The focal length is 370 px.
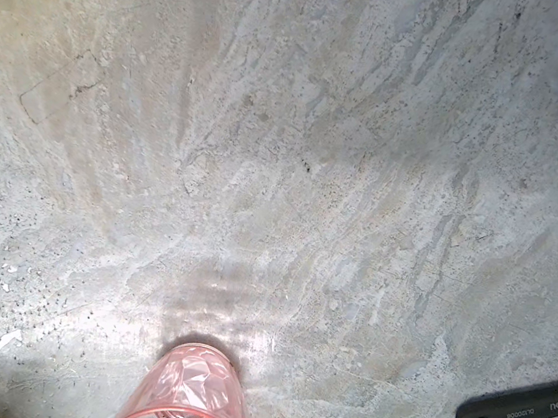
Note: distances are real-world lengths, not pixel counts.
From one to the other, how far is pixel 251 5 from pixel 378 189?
0.131 metres

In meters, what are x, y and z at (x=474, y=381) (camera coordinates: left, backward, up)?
(-0.136, -0.271, -0.115)

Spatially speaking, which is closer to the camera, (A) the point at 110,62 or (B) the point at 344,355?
(A) the point at 110,62

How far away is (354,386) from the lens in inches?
10.31

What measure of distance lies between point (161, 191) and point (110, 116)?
2.10 inches

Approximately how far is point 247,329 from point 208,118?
133mm

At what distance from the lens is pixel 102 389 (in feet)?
0.794

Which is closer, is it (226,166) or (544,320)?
(226,166)

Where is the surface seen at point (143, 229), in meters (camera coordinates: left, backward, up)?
(0.089, -0.237, -0.013)

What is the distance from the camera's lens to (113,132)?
0.230 meters

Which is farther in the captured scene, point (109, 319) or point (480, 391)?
point (480, 391)

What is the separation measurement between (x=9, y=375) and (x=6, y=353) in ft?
0.051

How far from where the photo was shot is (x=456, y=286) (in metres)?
0.263

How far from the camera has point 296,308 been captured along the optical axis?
0.253 metres

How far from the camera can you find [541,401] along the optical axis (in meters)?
0.266

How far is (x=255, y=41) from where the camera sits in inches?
9.29

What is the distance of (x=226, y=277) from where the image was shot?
0.806 feet

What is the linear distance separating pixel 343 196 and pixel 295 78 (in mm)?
75

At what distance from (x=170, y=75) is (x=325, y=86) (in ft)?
0.313

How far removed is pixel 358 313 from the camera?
0.258 m

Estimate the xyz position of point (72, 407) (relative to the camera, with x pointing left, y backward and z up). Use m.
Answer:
(0.146, -0.241, -0.132)
